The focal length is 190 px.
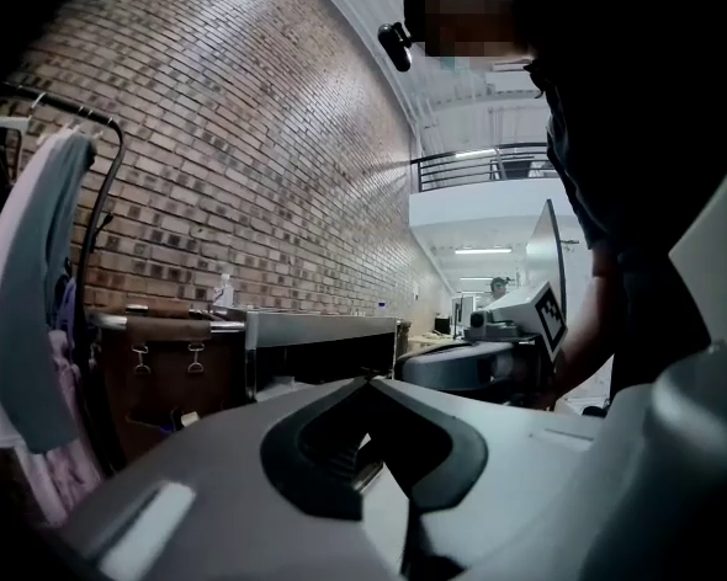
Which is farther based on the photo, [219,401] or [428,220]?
[428,220]

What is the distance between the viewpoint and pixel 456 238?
3173 millimetres

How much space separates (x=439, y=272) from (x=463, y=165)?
9.856ft

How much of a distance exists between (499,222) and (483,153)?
1.47 meters

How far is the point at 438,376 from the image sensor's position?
133 mm

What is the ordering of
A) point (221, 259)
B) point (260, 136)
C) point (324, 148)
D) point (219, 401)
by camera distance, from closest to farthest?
point (219, 401) < point (221, 259) < point (260, 136) < point (324, 148)

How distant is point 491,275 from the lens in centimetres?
469.8

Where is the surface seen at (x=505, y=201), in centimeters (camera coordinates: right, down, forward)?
(202.1, -127.8, 211.2)

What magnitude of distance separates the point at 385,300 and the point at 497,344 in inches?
75.85

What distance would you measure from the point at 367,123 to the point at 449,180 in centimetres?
182.4

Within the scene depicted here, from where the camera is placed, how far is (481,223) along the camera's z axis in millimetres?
2445

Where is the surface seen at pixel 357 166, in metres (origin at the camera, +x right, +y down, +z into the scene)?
(-0.054, -1.157, 1.550)

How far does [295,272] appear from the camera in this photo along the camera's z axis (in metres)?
1.02

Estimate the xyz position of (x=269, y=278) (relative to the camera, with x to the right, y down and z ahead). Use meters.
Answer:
(-0.474, -0.059, 0.879)

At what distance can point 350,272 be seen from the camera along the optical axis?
1.49m

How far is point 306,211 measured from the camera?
3.521 feet

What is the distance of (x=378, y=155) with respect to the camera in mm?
1922

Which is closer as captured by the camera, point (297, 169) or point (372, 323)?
point (372, 323)

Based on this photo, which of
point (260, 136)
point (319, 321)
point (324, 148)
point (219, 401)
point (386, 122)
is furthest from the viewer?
point (386, 122)

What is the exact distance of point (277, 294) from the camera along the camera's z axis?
923 millimetres

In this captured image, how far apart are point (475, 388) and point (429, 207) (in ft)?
10.01

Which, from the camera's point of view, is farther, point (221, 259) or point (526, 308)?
point (221, 259)

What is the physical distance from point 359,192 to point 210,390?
1.71 m
